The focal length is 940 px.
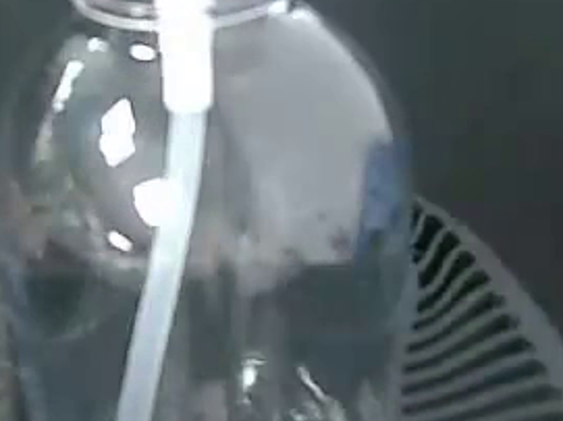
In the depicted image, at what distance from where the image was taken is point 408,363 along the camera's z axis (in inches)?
5.17

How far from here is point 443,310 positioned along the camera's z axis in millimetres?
136

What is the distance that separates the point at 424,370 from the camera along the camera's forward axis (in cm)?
12.9

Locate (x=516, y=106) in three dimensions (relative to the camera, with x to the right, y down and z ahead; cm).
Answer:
(5.8, -2.6, 23.4)

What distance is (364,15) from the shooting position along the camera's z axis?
0.244m

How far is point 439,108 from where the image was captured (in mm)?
233

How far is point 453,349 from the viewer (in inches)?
5.15

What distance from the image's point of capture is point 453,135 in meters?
0.229

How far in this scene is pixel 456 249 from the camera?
14.4 centimetres

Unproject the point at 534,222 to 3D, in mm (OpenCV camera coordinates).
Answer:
(57, 2, 219)

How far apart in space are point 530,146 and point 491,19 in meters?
0.038

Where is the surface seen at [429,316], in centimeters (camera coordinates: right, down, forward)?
(2.1, 1.5, 13.7)

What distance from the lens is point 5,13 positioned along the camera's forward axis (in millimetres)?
214
